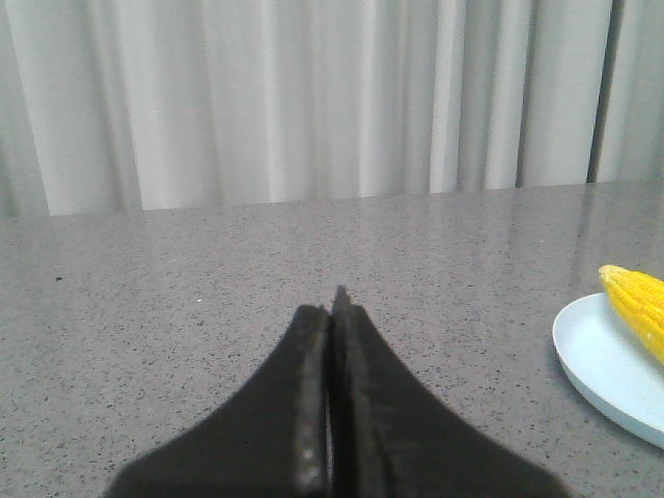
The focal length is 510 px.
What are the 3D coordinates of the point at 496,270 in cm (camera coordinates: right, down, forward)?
(16.6, 4.5, 51.7)

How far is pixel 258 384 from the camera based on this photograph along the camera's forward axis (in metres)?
0.082

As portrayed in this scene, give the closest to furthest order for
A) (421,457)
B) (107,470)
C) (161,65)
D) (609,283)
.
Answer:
(421,457)
(107,470)
(609,283)
(161,65)

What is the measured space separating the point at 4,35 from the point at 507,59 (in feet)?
2.173

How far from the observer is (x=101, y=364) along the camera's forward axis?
39.1 centimetres

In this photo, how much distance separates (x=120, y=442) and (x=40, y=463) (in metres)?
0.044

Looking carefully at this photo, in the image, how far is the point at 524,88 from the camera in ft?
2.428

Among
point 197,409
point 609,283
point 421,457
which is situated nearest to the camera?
point 421,457

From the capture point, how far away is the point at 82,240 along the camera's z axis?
63.1 cm

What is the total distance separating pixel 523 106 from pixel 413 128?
16.5 cm

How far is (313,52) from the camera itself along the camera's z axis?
0.695 meters

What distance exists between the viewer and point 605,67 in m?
0.737

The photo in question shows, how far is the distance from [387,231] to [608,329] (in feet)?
0.907

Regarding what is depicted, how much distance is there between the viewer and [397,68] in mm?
712

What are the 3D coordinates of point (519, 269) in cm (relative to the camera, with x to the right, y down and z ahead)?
(18.9, 4.4, 51.8)

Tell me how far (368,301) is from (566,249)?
247 millimetres

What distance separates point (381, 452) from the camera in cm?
6.6

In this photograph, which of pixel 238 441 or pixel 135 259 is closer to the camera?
pixel 238 441

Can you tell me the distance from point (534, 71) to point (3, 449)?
2.438ft

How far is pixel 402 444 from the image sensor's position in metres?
0.066

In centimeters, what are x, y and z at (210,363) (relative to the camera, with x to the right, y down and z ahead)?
(-9.3, 10.4, 38.6)

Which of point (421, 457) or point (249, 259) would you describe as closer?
point (421, 457)
